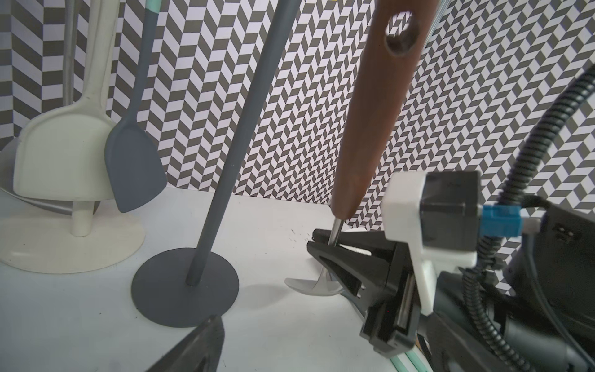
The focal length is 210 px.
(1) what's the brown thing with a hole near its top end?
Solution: a utensil handle
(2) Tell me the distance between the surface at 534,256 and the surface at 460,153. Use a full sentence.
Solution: The straight-line distance between the surface at 534,256 and the surface at 460,153 is 24.5 in.
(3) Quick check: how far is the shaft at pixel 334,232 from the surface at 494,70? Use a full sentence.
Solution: distance from the shaft at pixel 334,232 to the surface at 494,70 is roughly 29.9 in
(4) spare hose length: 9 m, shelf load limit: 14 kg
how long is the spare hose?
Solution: 9 m
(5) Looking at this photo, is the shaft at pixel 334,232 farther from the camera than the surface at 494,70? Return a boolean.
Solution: False
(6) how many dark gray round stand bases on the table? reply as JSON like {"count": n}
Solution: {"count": 1}
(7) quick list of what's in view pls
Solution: hanging utensils, stands with round bases, robot gripper, cables, patterned backdrop, white tabletop
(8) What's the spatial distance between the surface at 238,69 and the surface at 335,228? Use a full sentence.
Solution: Measured point to point, the surface at 238,69 and the surface at 335,228 are 18.0 in apart.
